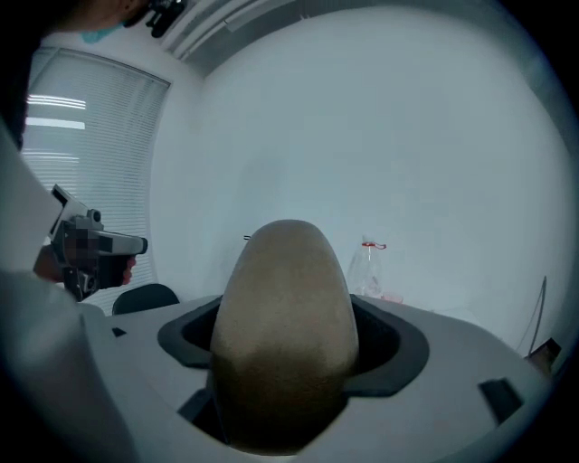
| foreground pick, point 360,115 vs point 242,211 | Point 360,115 |
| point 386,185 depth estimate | 15.3 inches |
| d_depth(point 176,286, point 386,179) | 14.1 inches |
